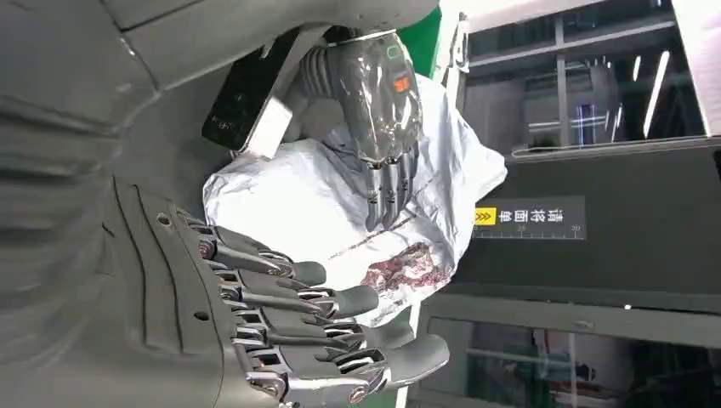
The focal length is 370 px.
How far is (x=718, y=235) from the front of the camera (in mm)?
308

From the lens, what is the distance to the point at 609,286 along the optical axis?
1.056 ft

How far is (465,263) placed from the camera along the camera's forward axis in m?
0.388

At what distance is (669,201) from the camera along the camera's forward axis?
337 millimetres

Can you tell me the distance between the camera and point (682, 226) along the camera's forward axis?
1.057 feet
